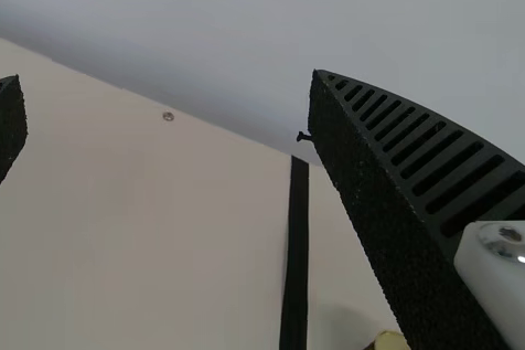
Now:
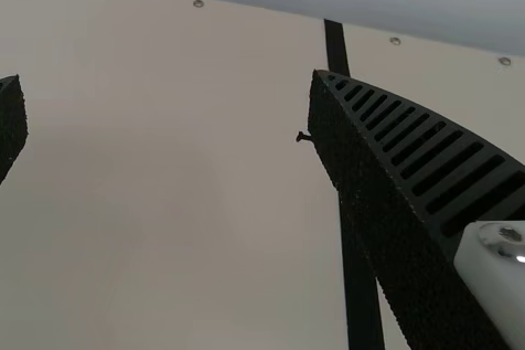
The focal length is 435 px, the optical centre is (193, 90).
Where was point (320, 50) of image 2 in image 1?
[283, 194]
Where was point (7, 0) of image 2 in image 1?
out of view
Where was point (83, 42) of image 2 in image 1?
[35, 146]
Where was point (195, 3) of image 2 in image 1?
[165, 116]
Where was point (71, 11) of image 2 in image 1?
[31, 104]
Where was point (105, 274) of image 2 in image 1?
out of view
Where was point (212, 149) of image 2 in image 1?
[149, 312]
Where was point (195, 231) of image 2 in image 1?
out of view
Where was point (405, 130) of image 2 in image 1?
on the gripper
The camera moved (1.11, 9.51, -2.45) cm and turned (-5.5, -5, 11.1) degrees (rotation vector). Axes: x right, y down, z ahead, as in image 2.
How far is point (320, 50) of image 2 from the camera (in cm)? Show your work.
In image 1: (283, 194)
Lens distortion: small
With the camera's turn undone = (283, 194) rotated by (5.5, 5, -11.1) degrees = (336, 130)
Shift in y = 130 - 50 = 80 px
Pixels from centre = 130 - 90 = 40 px
Depth = (focal length * move down - pixels from centre * move ahead) / shift = (435 * 9.51 - 40 * (-2.45)) / 80 = (4136.85 - (-98)) / 80 = 4234.85 / 80 = 52.9 cm
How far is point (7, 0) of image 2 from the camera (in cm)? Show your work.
In image 1: out of view, so can't triangulate
Depth by eye ~ 53.0 cm
